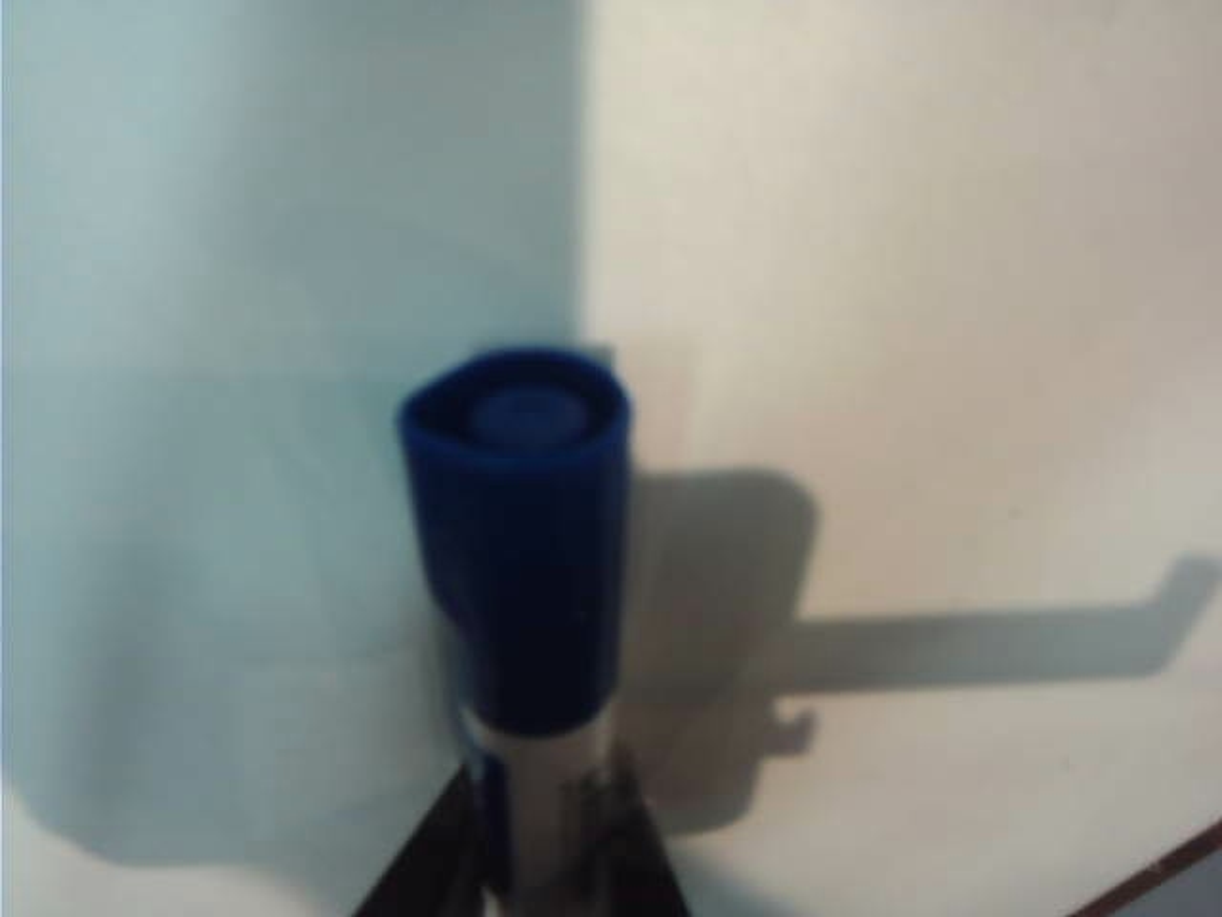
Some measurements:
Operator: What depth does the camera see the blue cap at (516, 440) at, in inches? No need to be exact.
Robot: 3 inches
